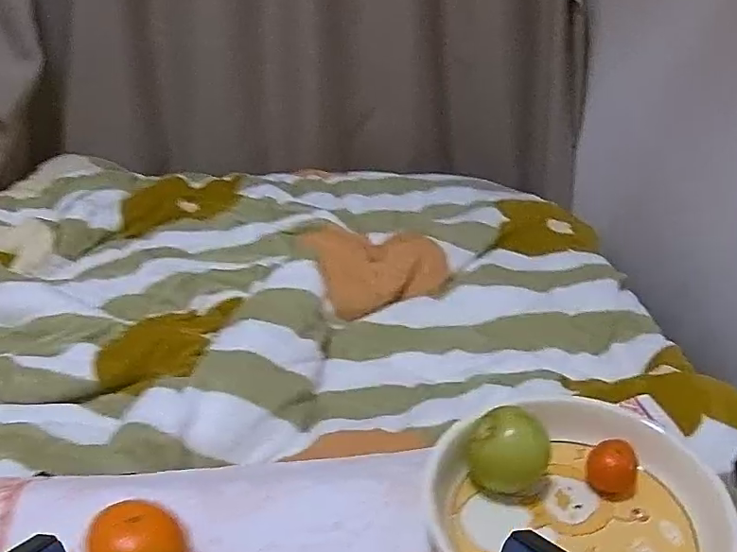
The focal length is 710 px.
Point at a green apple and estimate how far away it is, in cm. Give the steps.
Position in the image: (503, 450)
Edge pixels: (508, 405), (508, 494)
Apparent size = 494 - 405 = 89 px
Real size: about 5.4 cm
Depth = focal length * real size / apparent size = 710 * 5.4 / 89 = 43.1 cm
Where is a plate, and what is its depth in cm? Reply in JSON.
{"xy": [676, 526], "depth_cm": 39.7}
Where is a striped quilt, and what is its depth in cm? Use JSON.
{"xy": [94, 318], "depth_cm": 92.4}
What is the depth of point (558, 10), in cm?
120.5
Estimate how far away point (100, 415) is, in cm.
79.9
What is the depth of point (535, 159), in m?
1.452
